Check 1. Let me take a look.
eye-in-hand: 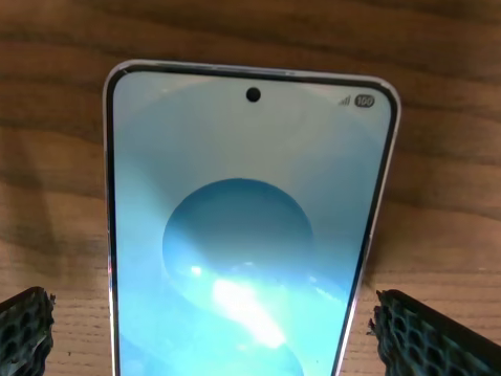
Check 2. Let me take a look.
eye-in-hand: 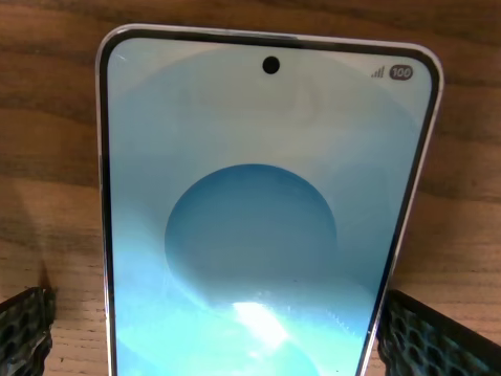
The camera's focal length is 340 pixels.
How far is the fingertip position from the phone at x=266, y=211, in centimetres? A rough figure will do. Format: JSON {"result_cm": 3}
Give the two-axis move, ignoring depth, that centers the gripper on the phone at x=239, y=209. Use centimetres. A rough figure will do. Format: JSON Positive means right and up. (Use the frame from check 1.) {"right_cm": 1, "up_cm": 3}
